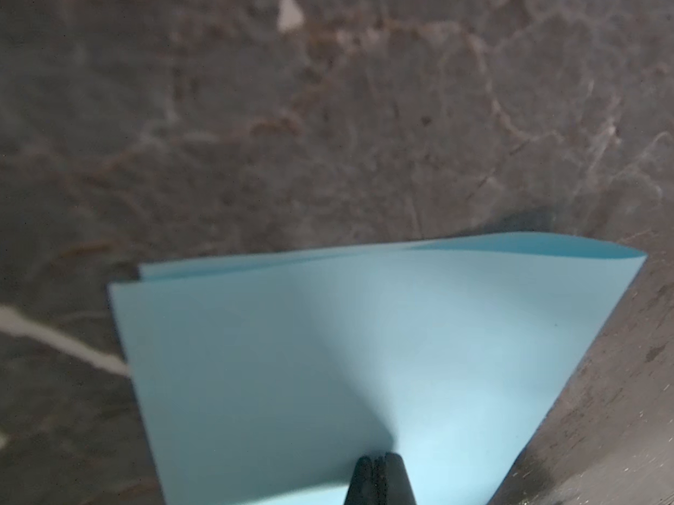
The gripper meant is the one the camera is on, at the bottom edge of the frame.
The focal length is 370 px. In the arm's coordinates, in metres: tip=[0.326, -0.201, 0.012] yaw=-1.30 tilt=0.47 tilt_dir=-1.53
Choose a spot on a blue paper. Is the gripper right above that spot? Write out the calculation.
Blue paper: at (309, 359)
Where the gripper would land: (370, 468)
Offset right in the image ≈ -0.012 m
Offset up in the image ≈ 0.045 m
Image right, in the arm's axes = (cos(yaw), sin(yaw)) = (cos(-1.30), sin(-1.30)) = (0.267, -0.964)
Image up, in the arm's axes = (-sin(yaw), cos(yaw)) = (0.964, 0.267)
Move = offset right * image right + offset up * image up = -0.012 * (0.267, -0.964) + 0.045 * (0.964, 0.267) = (0.040, 0.024) m
Target = tip + move = (0.326, -0.201) + (0.040, 0.024) = (0.366, -0.177) m
Distance to move = sqrt(0.040^2 + 0.024^2) = 0.047 m
Lined up (within 0.02 m)? 0.047 >= 0.02, so no
